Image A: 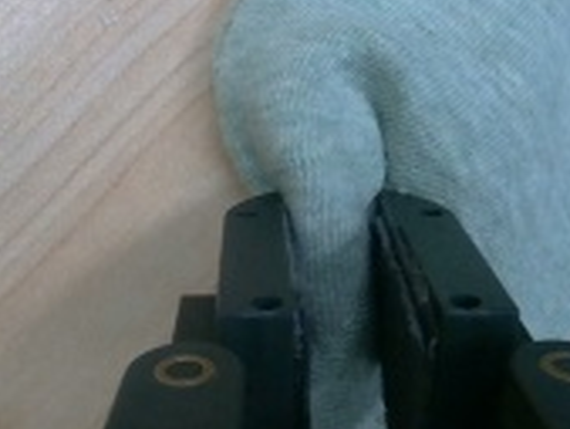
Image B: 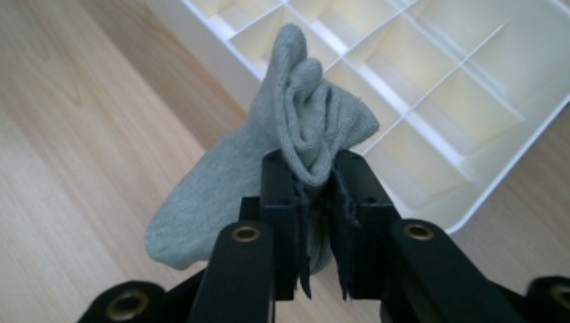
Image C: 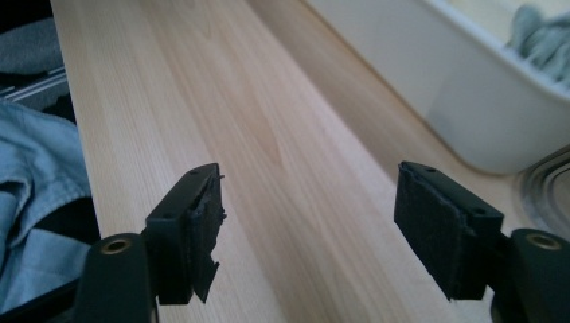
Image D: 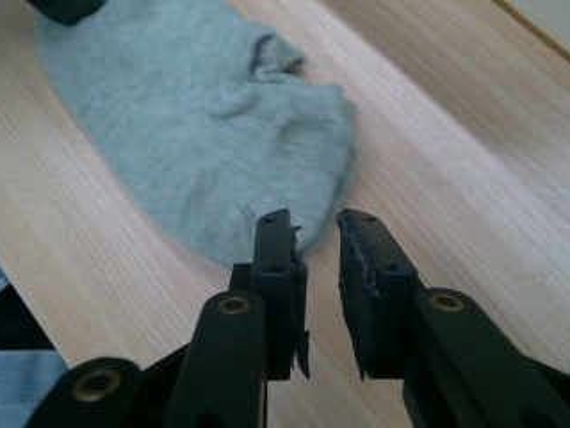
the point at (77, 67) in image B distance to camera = 26.3 cm
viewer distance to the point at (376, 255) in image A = 9.7 cm
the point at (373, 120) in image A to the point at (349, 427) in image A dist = 4.2 cm
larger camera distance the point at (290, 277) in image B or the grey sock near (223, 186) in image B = the grey sock near (223, 186) in image B
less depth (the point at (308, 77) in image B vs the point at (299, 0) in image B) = the point at (308, 77) in image B
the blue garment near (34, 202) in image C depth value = 20.1 cm
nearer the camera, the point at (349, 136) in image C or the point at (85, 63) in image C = the point at (349, 136) in image C
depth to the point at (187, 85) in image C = 21.5 cm
